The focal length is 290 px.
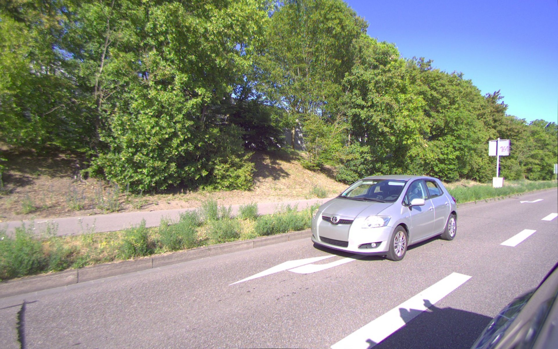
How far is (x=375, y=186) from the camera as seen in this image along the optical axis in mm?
7319

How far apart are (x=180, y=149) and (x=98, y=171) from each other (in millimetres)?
3117

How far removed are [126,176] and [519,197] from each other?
23.3 meters

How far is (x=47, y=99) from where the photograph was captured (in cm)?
870

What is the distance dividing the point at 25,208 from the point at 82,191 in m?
1.22

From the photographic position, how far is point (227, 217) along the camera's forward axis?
300 inches

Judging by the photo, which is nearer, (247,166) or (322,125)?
(247,166)

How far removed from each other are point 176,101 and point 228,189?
3978 mm

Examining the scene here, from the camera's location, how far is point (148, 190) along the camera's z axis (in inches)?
388

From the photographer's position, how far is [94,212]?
305 inches

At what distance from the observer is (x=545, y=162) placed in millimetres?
56443

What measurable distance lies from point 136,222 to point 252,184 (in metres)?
6.66

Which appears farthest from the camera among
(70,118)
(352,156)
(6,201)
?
(352,156)

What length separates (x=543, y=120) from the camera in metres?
66.7

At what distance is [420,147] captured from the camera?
775 inches

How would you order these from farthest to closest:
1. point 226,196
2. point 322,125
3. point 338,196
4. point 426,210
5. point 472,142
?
point 472,142 > point 322,125 > point 226,196 > point 338,196 > point 426,210

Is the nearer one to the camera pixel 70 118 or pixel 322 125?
pixel 70 118

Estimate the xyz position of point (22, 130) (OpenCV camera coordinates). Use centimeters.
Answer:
(-678, -104, 773)

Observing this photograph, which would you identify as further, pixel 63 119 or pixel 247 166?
pixel 247 166

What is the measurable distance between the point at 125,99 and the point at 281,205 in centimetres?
631

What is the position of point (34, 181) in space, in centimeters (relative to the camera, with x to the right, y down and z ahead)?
(-712, 28, 853)

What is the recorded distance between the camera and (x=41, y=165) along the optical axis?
368 inches

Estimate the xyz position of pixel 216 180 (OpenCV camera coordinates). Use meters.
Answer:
(-2.38, 0.36, 11.61)
